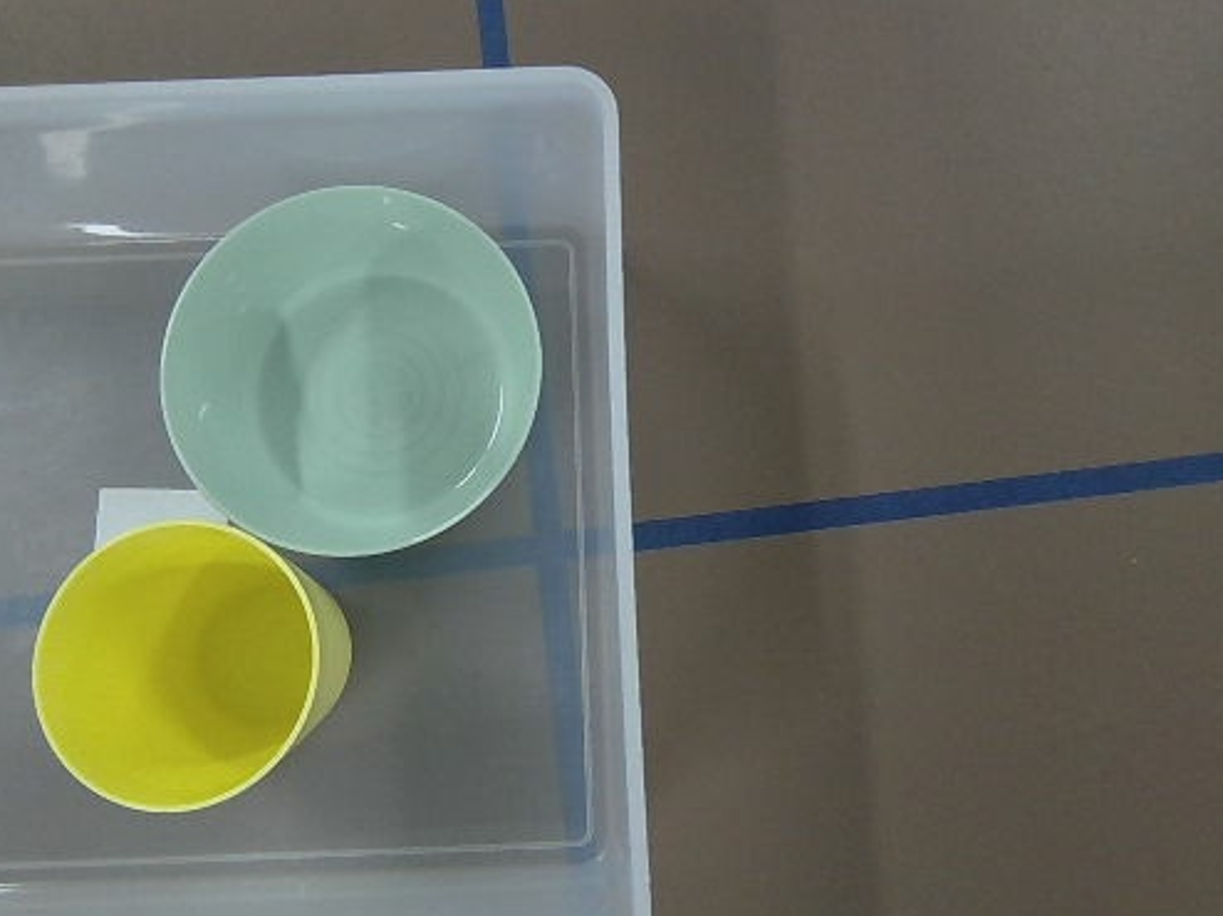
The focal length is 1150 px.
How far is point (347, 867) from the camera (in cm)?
37.6
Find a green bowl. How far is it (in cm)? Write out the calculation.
Location: (350, 370)
Opposite edges: (162, 371), (540, 371)
Size in pixels = 540 - 162 = 378 px
Actual size: about 12.3 cm
Depth = focal length * actual size / size in pixels = 1150 * 12.3 / 378 = 37.4 cm
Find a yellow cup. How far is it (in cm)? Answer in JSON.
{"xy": [177, 662], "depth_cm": 37.3}
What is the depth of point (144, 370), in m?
0.41
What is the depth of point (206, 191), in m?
0.38
